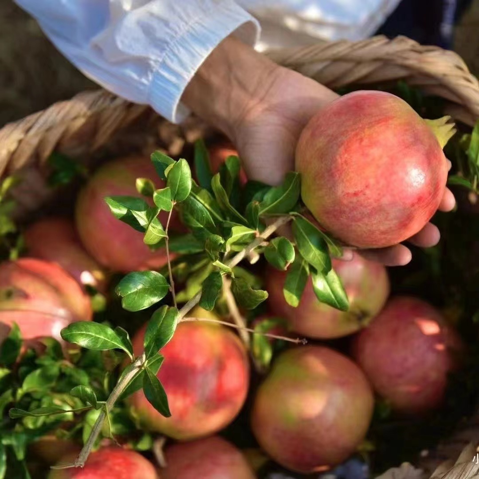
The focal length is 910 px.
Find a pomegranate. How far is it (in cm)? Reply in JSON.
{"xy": [371, 168], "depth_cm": 58.3}
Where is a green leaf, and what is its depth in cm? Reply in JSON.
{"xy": [95, 336], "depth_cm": 54.9}
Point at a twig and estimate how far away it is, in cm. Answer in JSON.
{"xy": [181, 317], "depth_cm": 55.9}
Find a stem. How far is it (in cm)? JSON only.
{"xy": [246, 329], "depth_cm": 61.4}
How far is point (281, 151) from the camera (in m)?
0.675
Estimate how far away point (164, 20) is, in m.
0.691
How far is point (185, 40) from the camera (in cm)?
69.2
